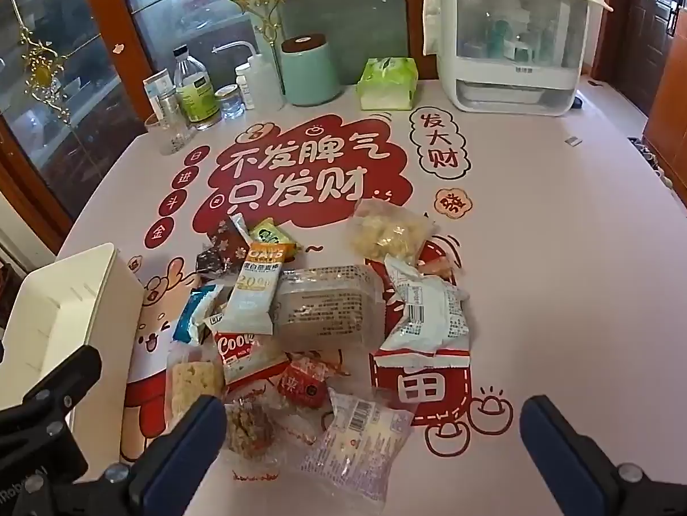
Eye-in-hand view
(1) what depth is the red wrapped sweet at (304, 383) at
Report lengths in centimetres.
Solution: approx. 28.0 centimetres
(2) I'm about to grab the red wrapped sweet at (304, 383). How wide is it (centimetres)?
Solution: approx. 4.0 centimetres
